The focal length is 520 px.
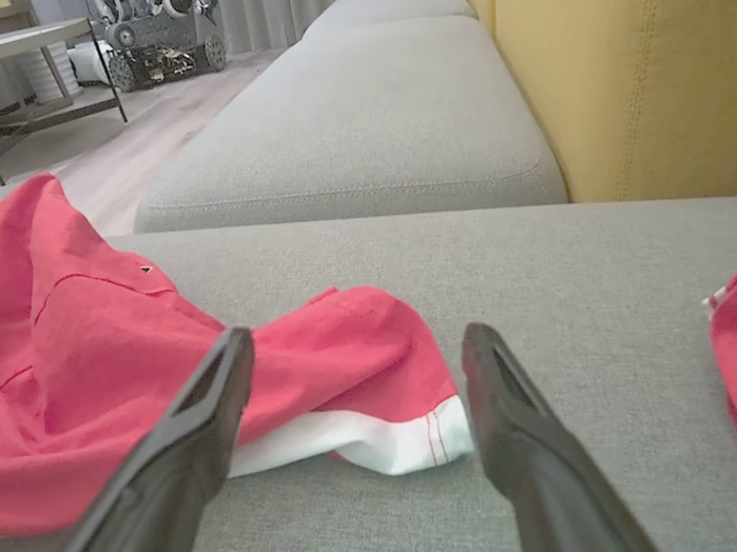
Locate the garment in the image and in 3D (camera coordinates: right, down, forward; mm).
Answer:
[96, 375], at (-133, 49, 245)

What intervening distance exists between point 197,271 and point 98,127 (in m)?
2.467

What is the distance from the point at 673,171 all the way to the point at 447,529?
1.494 ft

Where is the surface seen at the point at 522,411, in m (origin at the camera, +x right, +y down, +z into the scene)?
(0.025, 0.022, 0.084)

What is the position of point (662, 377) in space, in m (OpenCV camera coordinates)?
(0.145, 0.051, 0.257)

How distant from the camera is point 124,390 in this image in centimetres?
24.2

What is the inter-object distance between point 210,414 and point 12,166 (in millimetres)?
2589

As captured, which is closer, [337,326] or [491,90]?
[337,326]

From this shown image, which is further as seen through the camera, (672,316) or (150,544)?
(672,316)

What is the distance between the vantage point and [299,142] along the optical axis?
2.305 ft

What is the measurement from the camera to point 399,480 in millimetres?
226

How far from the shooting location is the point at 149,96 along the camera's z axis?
2.946 meters

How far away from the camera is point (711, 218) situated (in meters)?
0.395

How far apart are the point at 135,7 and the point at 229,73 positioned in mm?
812

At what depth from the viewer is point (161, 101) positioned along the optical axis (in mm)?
2759

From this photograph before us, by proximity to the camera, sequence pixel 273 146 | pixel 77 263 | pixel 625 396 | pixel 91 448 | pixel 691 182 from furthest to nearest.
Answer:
pixel 273 146 > pixel 691 182 > pixel 77 263 > pixel 625 396 > pixel 91 448

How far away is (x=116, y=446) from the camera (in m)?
0.210

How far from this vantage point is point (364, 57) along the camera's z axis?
106.9cm
